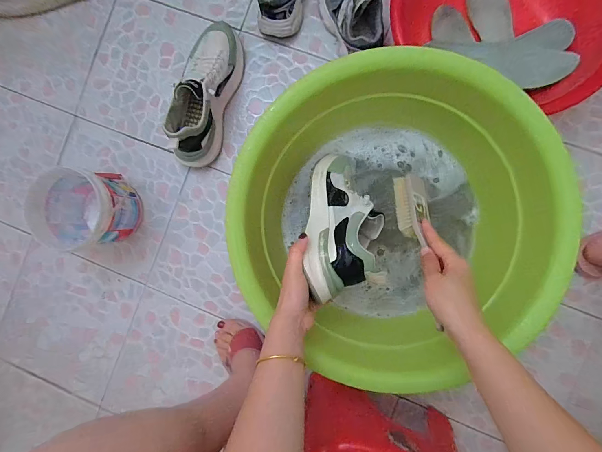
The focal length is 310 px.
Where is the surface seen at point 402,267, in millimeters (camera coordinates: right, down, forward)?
(195, 80, 597)

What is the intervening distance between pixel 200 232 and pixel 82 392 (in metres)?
0.433

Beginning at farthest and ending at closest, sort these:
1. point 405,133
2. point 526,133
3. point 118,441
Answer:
point 405,133 → point 526,133 → point 118,441

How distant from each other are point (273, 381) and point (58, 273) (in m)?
0.629

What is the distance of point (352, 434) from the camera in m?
0.492

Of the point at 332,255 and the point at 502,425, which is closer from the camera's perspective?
the point at 502,425

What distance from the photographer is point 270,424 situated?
1.031 feet

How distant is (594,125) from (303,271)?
65.8cm

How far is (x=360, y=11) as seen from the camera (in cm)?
55.8

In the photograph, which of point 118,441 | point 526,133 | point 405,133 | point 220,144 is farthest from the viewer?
point 220,144

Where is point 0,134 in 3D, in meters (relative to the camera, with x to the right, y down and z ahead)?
(-0.688, -0.209, 0.711)

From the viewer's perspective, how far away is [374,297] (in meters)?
0.601

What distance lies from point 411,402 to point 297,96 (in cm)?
62.0

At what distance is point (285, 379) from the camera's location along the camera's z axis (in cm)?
35.2

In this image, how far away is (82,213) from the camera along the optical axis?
655 millimetres

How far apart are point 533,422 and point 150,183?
72.9cm

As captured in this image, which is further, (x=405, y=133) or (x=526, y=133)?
(x=405, y=133)

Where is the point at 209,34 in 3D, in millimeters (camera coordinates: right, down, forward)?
(-178, -371, 603)

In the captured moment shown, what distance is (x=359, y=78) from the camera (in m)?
0.490

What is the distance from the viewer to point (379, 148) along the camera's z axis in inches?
23.57

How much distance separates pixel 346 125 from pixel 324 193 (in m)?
0.179

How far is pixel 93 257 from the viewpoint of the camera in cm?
68.5
